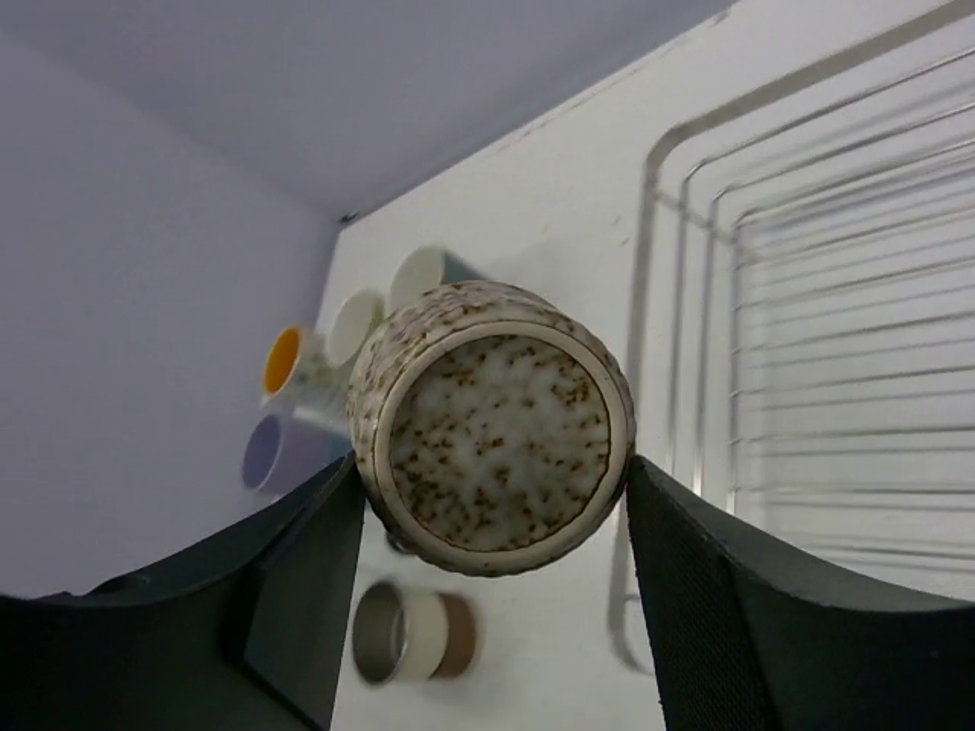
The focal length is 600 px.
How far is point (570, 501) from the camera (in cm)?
13.7
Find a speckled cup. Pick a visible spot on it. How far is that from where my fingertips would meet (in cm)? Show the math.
Where the fingertips would meet: pixel (494, 447), depth ≈ 14.9 cm
Speckled cup: pixel (492, 422), depth ≈ 13.1 cm
Forward = object depth − fingertip depth = 13.1 − 14.9 = -1.8 cm
Right of the fingertips ≈ 0.0 cm
Down from the fingertips ≈ -0.8 cm
Total distance = √(forward² + right² + down²) = √((-1.8)² + 0.0² + (-0.8)²) = 2.0 cm
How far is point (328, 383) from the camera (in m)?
0.664
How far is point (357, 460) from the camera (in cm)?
12.9
